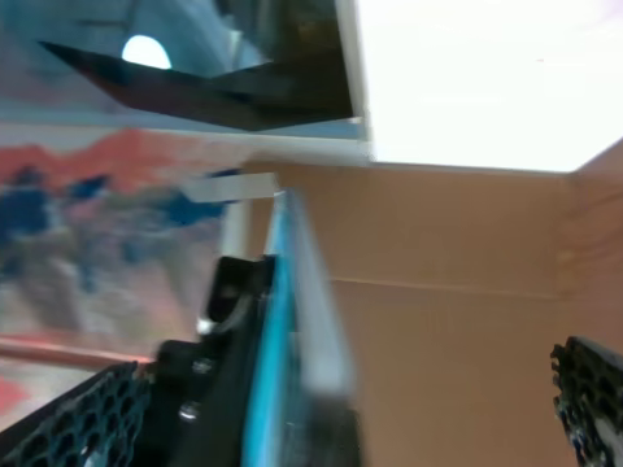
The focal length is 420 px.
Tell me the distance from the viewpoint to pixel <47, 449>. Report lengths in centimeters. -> approximately 7.1 cm
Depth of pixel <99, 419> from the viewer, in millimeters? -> approximately 85 mm
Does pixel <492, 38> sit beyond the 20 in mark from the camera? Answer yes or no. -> no
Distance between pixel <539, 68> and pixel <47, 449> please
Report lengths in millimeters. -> approximately 513 mm
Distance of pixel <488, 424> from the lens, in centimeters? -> approximately 68.7 cm
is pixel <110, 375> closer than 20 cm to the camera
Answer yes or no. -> yes
